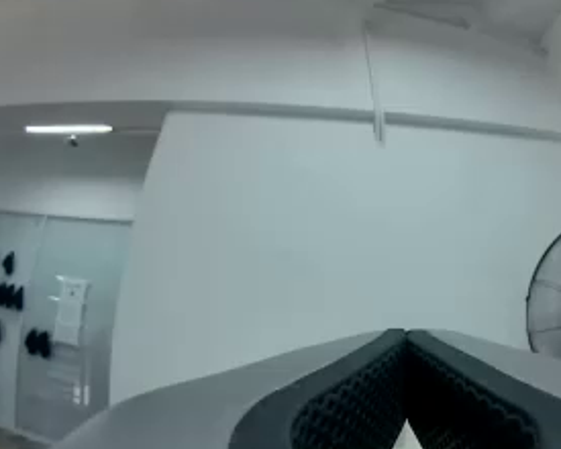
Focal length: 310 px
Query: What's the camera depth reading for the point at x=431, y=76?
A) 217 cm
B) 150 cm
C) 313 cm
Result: B
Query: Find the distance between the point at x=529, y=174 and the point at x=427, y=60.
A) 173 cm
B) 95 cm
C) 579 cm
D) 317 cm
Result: B
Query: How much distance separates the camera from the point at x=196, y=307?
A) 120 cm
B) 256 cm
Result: A
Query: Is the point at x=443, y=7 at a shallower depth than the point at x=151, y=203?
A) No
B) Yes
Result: A
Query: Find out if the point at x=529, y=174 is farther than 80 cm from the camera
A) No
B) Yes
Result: B
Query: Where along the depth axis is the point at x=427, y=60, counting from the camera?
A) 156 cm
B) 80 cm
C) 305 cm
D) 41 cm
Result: A
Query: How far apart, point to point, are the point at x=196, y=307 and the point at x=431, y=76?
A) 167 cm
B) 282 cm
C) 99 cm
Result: A
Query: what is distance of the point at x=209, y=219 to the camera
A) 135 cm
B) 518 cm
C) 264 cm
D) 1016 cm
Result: A
